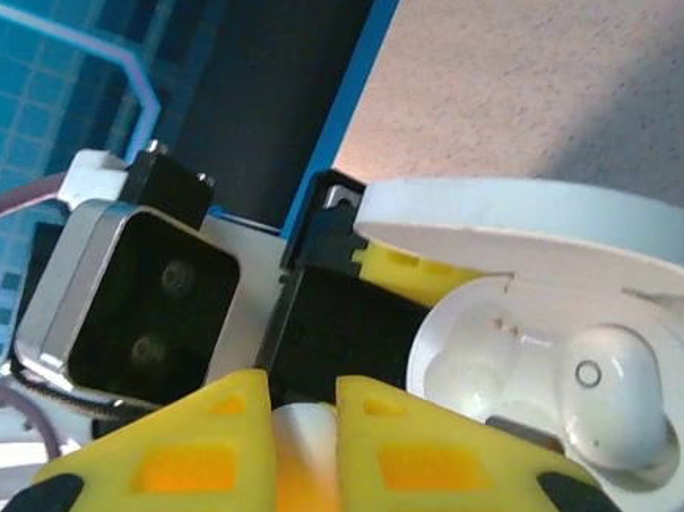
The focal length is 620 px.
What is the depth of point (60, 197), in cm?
17.6
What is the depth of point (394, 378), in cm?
18.1
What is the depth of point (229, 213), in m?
0.781
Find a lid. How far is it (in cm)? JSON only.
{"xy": [557, 232], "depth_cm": 8.1}
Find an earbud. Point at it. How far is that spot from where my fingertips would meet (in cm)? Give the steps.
Where the fingertips would meet: pixel (307, 408), depth ≈ 9.3 cm
Earbud: pixel (609, 371), depth ≈ 9.5 cm
Forward = object depth - fingertip depth = 9.5 - 9.3 = 0.2 cm
Right of the fingertips ≈ 4.7 cm
Down from the fingertips ≈ -0.5 cm
Distance = sqrt(forward^2 + right^2 + down^2) = sqrt(0.2^2 + 4.7^2 + (-0.5)^2) = 4.7 cm
